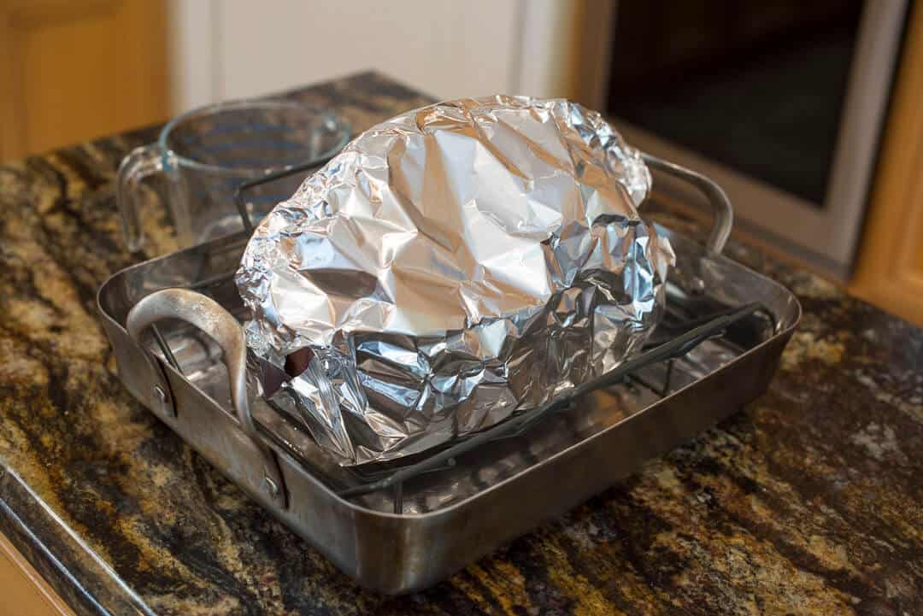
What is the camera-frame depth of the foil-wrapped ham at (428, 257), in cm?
58.0
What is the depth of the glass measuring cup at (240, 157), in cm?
85.8
